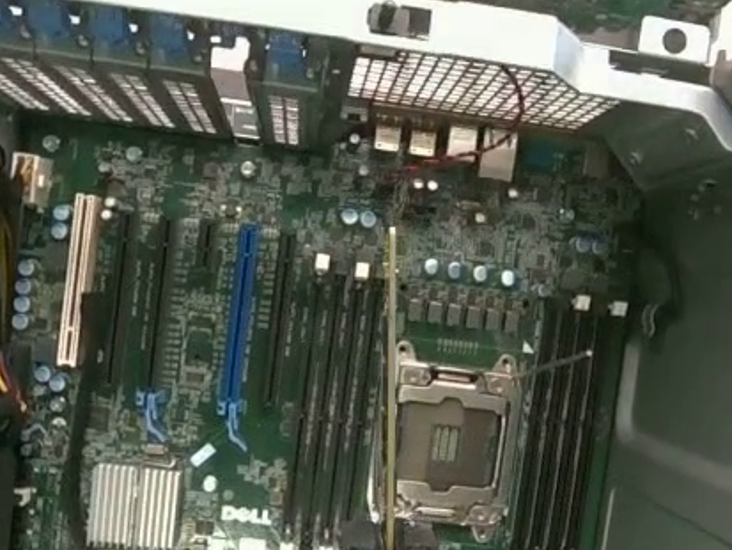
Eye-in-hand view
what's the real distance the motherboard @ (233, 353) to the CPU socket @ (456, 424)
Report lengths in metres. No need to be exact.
0.12
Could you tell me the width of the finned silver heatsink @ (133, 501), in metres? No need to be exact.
0.05
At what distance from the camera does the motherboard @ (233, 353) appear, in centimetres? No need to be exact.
36
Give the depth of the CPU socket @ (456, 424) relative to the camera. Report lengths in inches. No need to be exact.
15
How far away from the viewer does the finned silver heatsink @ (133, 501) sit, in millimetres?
361
